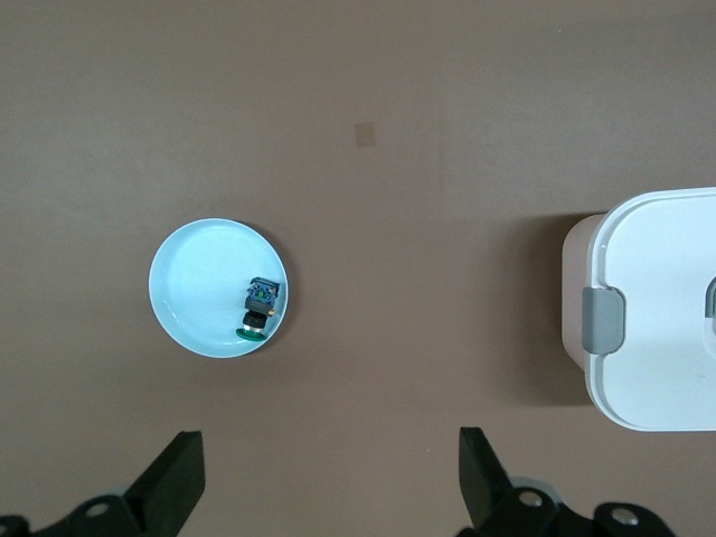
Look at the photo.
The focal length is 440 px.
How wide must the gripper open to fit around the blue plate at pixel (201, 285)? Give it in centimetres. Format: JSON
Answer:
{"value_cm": 18.9}
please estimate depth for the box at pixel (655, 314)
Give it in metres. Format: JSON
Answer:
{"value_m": 0.406}
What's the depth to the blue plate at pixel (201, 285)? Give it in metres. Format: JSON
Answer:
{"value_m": 0.584}
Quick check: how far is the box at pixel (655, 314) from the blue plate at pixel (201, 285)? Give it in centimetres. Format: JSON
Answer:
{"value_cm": 52.4}
